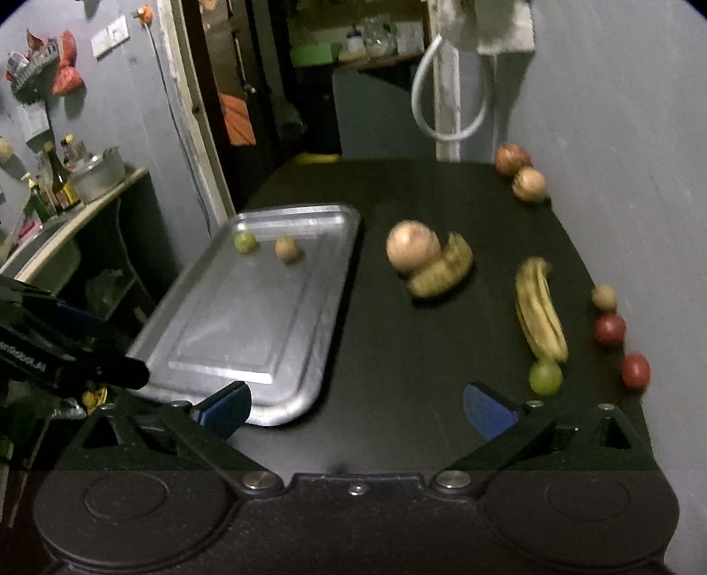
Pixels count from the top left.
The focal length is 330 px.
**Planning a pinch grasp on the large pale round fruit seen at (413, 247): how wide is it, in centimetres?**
5.1 cm

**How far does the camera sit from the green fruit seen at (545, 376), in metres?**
0.207 m

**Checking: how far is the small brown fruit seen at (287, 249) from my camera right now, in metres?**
0.359 m

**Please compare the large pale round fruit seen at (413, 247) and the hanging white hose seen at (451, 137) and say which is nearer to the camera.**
The large pale round fruit

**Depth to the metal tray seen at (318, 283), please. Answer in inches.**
13.3 in

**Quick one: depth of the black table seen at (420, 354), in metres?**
0.264 m

